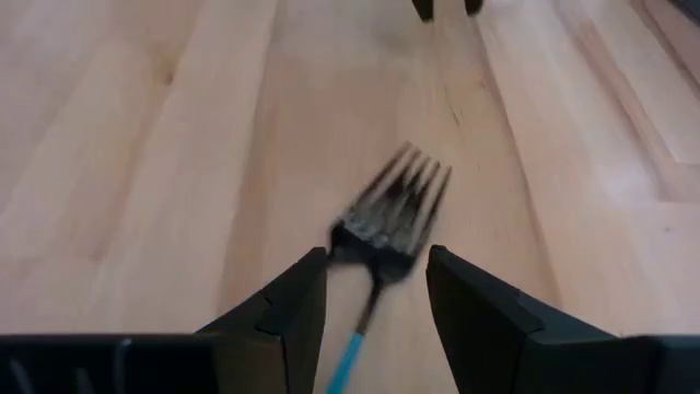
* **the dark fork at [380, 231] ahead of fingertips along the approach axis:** 1.6 inches.
